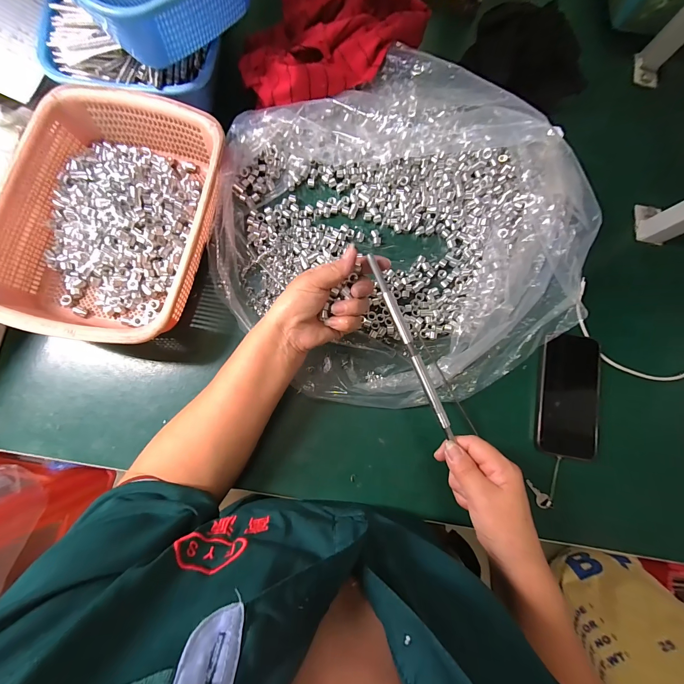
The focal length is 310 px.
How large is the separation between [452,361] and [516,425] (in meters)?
0.124

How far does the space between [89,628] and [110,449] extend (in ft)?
0.883

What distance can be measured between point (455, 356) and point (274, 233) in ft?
0.958

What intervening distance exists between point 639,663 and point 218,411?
1.141 metres

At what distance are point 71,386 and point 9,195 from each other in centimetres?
22.0

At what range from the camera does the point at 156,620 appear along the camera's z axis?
0.163 meters

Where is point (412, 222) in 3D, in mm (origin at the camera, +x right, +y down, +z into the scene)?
(100, -168, 439)

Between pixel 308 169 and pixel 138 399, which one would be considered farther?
pixel 308 169

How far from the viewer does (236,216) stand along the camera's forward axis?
0.411 meters

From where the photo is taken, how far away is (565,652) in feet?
0.878

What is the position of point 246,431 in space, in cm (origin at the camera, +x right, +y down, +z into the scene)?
(-10.0, 9.4, 32.6)

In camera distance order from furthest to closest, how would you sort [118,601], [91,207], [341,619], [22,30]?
[22,30] → [91,207] → [341,619] → [118,601]

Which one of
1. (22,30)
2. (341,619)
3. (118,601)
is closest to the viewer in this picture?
(118,601)

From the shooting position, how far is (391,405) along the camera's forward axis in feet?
1.302

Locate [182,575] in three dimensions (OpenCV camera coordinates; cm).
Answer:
(-9.7, 14.3, 19.0)

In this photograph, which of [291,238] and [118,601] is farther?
[291,238]

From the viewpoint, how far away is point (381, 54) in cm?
41.0

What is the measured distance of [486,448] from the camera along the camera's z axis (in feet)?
1.038

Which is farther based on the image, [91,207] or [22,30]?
[22,30]

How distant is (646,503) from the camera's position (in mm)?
391

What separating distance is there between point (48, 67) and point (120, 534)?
1.743 ft

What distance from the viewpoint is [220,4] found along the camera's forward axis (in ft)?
1.164

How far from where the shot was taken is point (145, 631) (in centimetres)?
15.8
